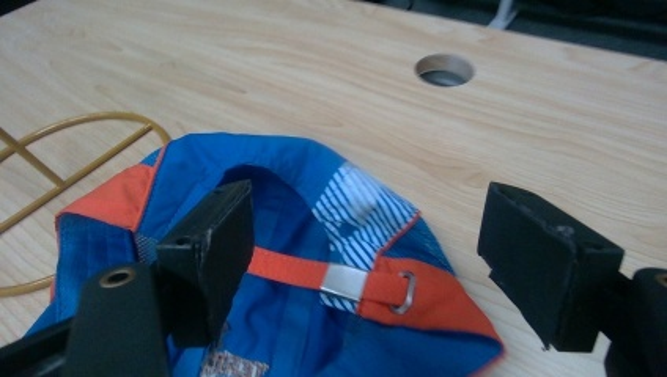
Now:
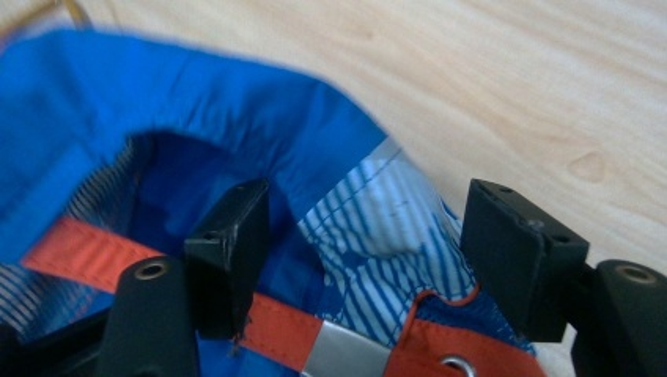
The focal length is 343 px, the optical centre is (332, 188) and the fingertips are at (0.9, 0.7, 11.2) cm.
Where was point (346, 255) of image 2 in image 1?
[340, 226]
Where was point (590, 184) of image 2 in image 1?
[478, 189]
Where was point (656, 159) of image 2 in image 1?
[515, 172]
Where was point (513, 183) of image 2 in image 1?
[433, 194]
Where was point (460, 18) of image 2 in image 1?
[393, 108]
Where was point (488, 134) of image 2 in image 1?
[416, 169]
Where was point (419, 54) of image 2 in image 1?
[370, 131]
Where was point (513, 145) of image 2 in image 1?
[431, 173]
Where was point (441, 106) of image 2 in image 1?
[386, 158]
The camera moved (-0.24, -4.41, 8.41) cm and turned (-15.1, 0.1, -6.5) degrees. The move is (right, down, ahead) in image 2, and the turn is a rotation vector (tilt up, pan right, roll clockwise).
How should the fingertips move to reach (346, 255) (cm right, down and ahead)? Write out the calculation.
Same point in image 1: (340, 226)
Lens distortion: small
Corrected for the turn = (340, 226) rotated by (15.1, -0.1, 6.5) degrees = (340, 136)
Disparity in y = 136 - 255 = -119 px
Pixels from centre = 136 - 188 = -52 px
Depth = (focal length * move down - pixels from centre * move ahead) / disparity = (343 * (-4.41) - (-52) * 8.41) / (-119) = (-1512.63 - (-437.32)) / (-119) = -1075.31 / (-119) = 9.0 cm
Right of the camera = (x - centre x) * depth / focal length = (346 - 332) * 9.0 / 343 = 0.4 cm
Down from the camera = (y - centre y) * depth / focal length = (255 - 188) * 9.0 / 343 = 1.8 cm
From the fingertips = (right, down, depth) - fingertips = (0.4, 1.8, 9.0) - (0.9, 0.7, 11.2) = (-0.5, 1.1, -2.2) cm
Would closing now pinch that exact spot? yes
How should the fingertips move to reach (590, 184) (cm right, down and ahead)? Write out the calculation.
Same point in image 1: (478, 189)
Lens distortion: small
Corrected for the turn = (478, 189) rotated by (15.1, -0.1, 6.5) degrees = (486, 114)
Disparity in x = 486 - 590 = -104 px
Pixels from centre = 486 - 332 = 154 px
Depth = (focal length * move right - pixels from centre * move ahead) / disparity = (343 * (-0.24) - 154 * 8.41) / (-104) = (-82.32 - 1295.14) / (-104) = -1377.46 / (-104) = 13.2 cm
Right of the camera = (x - centre x) * depth / focal length = (590 - 332) * 13.2 / 343 = 9.9 cm
Down from the camera = (y - centre y) * depth / focal length = (184 - 188) * 13.2 / 343 = -0.2 cm
From the fingertips = (right, down, depth) - fingertips = (9.9, -0.2, 13.2) - (0.9, 0.7, 11.2) = (9.0, -0.9, 2.0) cm
Would closing now pinch that exact spot? no
